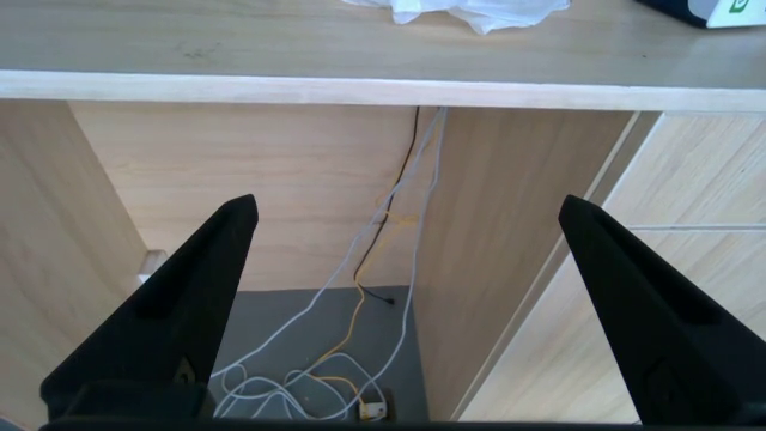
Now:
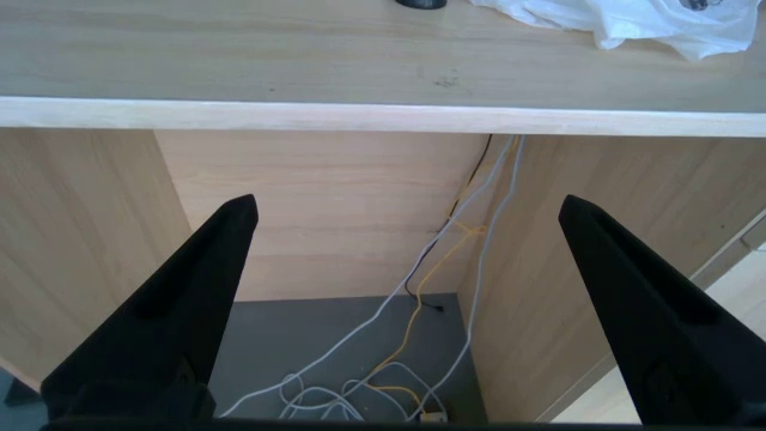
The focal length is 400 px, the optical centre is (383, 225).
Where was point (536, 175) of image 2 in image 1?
[455, 164]
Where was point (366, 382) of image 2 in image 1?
[309, 372]
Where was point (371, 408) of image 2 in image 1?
[311, 398]
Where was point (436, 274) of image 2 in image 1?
[384, 266]
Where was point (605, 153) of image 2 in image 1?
[496, 139]
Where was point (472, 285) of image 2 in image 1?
[417, 277]
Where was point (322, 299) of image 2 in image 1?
[274, 291]
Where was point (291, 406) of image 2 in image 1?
[231, 395]
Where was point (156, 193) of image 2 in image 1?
[81, 181]
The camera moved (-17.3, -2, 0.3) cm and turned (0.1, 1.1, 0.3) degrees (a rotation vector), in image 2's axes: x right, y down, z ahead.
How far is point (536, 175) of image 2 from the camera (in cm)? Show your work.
In image 1: (455, 164)
Lens distortion: small
With the camera's turn undone = (455, 164) rotated by (-0.1, -1.1, -0.3) degrees = (447, 165)
Disparity in x = 447 − 536 = -89 px
Pixels from centre = 447 − 383 = 64 px
Depth = (focal length × move right − pixels from centre × move ahead) / disparity = (400 × (-17.3) − 64 × 0.3) / (-89) = (-6920 − 19.2) / (-89) = -6939.2 / (-89) = 78.0 cm
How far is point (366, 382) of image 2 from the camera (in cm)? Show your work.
In image 1: (309, 372)
Lens distortion: small
With the camera's turn undone = (309, 372) rotated by (-0.1, -1.1, -0.3) degrees = (302, 374)
Disparity in x = 302 − 366 = -64 px
Pixels from centre = 302 − 383 = -81 px
Depth = (focal length × move right − pixels from centre × move ahead) / disparity = (400 × (-17.3) − (-81) × 0.3) / (-64) = (-6920 − (-24.3)) / (-64) = -6895.7 / (-64) = 107.7 cm
